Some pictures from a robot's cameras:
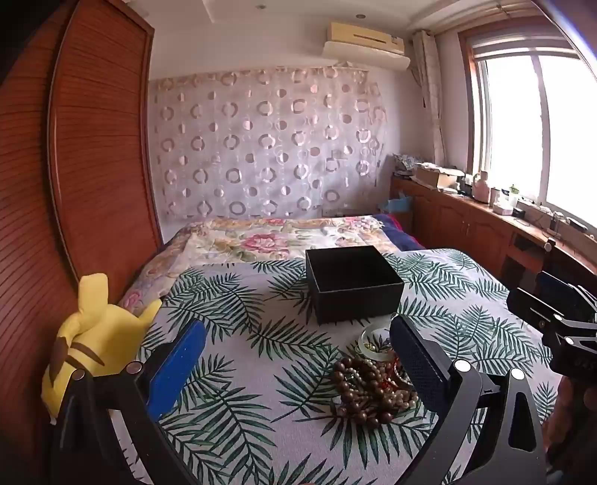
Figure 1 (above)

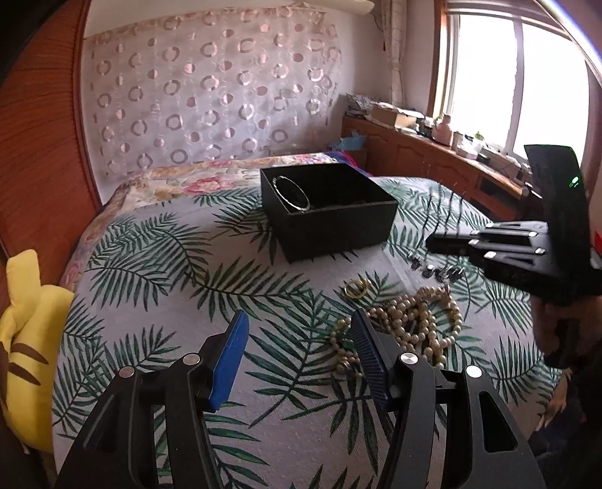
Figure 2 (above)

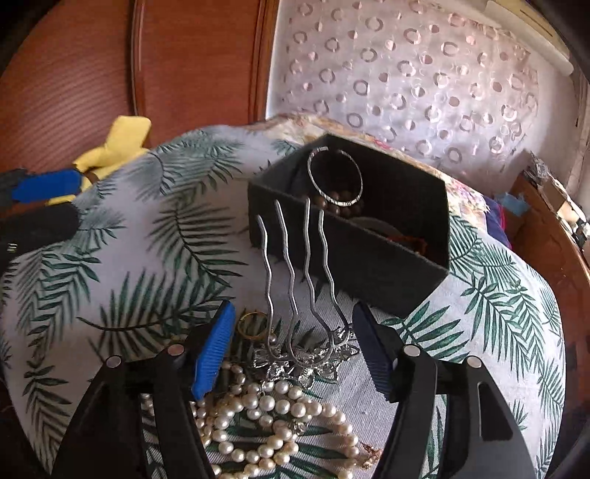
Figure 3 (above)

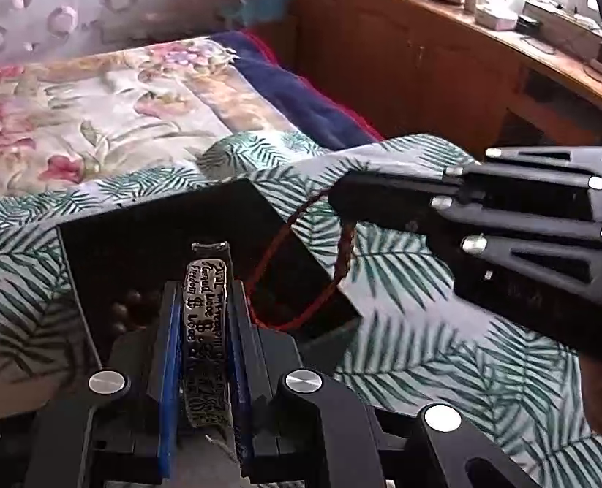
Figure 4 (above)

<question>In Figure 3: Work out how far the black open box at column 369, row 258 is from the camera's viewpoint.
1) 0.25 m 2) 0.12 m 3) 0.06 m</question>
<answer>2</answer>
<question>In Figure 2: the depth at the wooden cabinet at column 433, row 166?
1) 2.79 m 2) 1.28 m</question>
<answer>2</answer>
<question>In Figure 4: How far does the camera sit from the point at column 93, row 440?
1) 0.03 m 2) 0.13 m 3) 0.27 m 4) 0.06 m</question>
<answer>4</answer>
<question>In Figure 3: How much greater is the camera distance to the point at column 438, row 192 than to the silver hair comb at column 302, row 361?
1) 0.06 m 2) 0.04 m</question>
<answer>1</answer>
